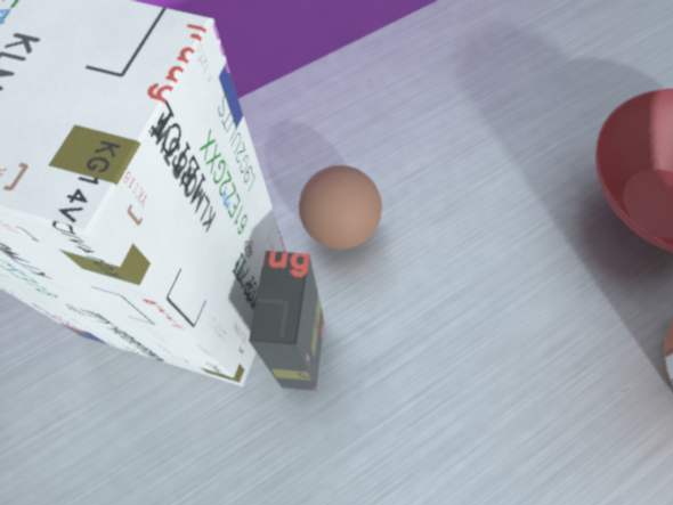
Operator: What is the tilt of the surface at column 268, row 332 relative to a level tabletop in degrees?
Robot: 0
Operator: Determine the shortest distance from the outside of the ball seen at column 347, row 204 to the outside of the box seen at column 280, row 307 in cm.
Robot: 3.4
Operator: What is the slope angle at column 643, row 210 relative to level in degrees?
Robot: 0
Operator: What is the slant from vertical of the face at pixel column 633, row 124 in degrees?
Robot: 38
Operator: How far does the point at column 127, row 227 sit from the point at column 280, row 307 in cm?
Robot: 7.0
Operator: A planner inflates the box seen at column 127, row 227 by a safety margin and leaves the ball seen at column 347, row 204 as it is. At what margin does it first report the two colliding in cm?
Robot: 1.4
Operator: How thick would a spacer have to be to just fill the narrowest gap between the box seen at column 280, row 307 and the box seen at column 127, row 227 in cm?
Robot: 1.1
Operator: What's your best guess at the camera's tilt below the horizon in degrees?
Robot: 64
